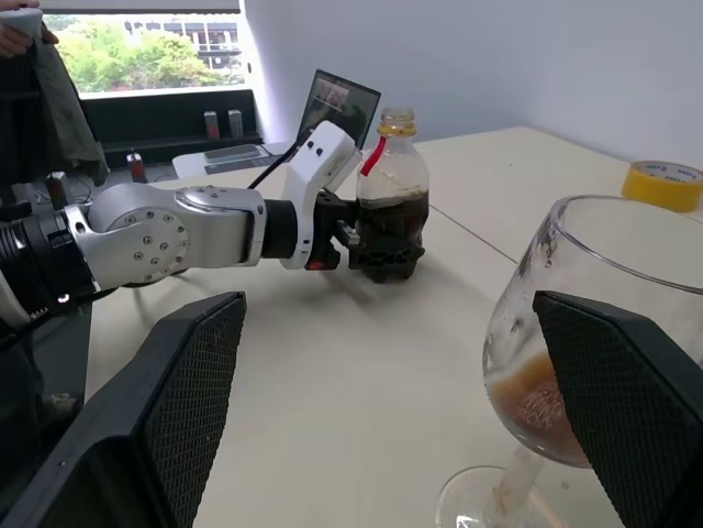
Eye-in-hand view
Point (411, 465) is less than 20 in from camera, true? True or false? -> True.
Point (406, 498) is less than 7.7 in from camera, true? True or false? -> False.
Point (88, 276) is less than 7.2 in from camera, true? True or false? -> False.
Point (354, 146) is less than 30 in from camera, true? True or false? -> True.
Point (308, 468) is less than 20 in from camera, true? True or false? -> True.
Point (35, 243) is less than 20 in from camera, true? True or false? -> True.
